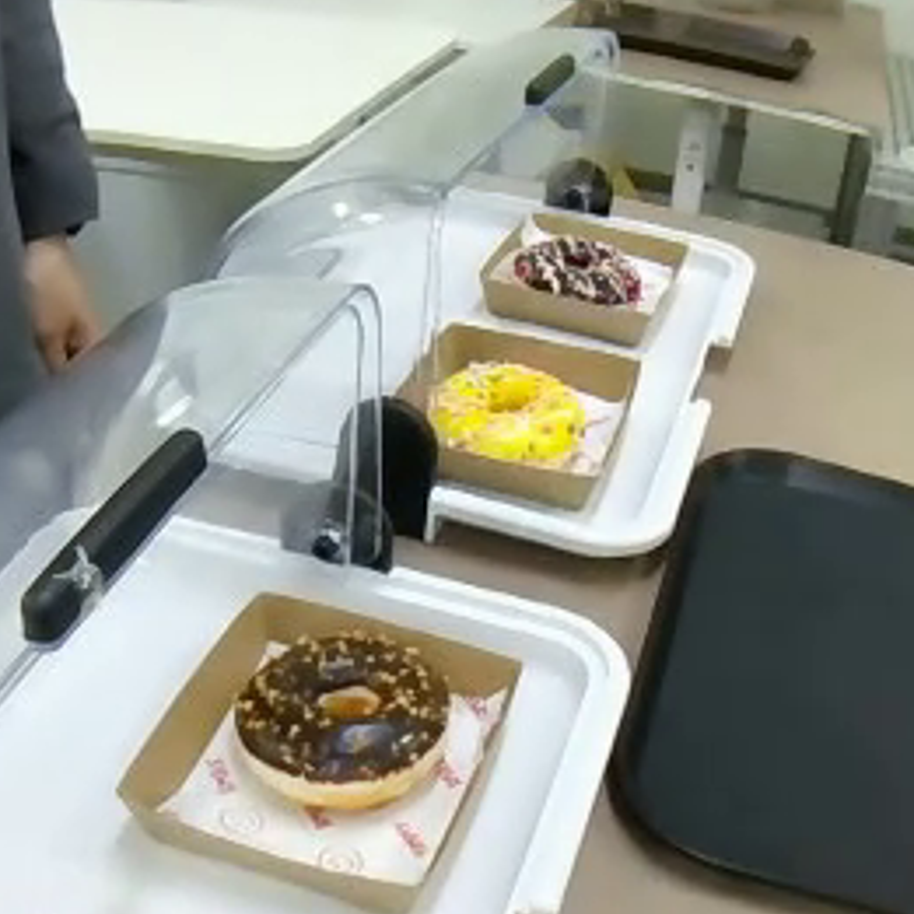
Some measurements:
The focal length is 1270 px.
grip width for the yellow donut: 89 millimeters
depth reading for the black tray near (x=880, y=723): 589 millimeters
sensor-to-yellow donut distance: 742 millimeters
